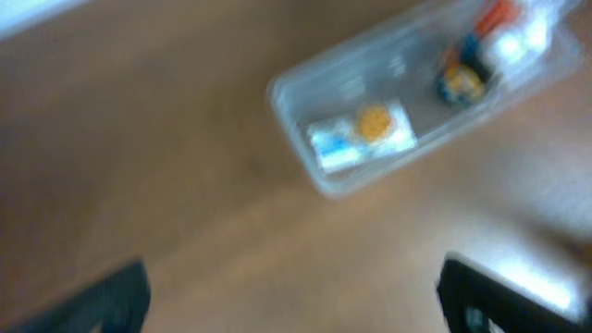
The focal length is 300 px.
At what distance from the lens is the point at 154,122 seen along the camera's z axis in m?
0.41

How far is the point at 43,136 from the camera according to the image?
413mm

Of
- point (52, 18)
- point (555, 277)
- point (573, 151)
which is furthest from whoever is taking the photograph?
point (52, 18)

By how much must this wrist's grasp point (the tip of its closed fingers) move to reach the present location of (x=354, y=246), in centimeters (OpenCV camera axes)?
(7.2, 6.5, 27.7)

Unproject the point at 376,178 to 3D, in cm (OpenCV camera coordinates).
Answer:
(10.3, 1.5, 39.2)

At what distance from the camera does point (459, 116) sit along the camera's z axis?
41.0 cm

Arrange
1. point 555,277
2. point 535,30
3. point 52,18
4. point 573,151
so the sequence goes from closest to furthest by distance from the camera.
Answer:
1. point 535,30
2. point 555,277
3. point 573,151
4. point 52,18

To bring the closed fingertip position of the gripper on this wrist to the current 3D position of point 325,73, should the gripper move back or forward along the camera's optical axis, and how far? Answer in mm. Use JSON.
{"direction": "forward", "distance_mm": 244}

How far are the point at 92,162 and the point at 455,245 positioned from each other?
486 millimetres

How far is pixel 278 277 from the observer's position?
1.196ft

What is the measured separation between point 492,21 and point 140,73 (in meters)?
0.46

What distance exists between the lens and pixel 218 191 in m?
0.39

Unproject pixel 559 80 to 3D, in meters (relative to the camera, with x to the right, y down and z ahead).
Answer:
(0.371, -0.123, 0.420)

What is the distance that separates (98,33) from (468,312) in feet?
1.84

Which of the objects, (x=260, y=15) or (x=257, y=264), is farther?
(x=260, y=15)

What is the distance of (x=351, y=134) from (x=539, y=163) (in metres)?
0.26

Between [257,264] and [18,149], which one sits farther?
[18,149]

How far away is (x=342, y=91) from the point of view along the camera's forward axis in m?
0.41

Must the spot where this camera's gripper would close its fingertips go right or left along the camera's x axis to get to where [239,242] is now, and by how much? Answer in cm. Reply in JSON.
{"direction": "left", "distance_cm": 7.1}

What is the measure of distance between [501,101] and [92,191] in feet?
1.87

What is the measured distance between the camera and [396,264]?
0.37m

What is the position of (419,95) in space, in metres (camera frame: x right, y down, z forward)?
(0.171, -0.100, 0.417)

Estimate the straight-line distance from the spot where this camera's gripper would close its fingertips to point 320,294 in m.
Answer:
0.29

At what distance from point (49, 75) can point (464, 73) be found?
1.886 feet

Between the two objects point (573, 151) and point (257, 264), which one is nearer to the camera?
point (257, 264)

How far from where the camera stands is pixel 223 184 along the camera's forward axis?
392mm

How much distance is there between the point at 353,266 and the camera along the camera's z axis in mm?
367
